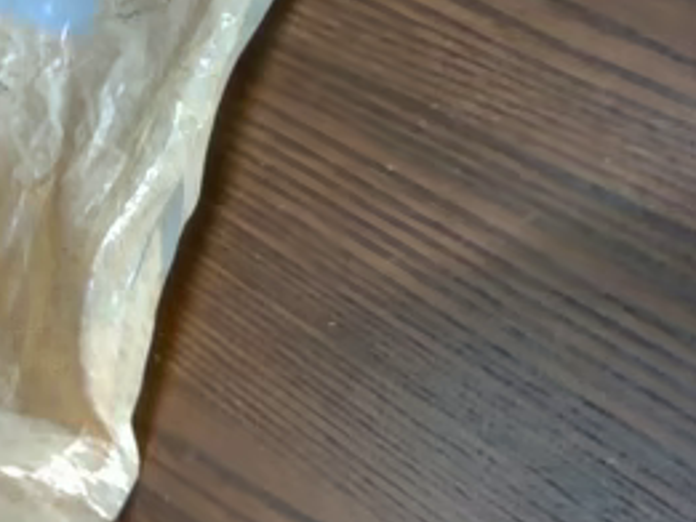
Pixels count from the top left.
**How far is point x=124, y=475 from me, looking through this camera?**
That's 0.233 m.

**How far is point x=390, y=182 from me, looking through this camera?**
That's 0.166 m.

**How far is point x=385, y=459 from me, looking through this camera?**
That's 0.185 m.

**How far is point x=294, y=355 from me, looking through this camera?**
That's 0.191 m.

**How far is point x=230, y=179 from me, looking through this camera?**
That's 0.187 m.

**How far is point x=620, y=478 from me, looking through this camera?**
That's 0.158 m.

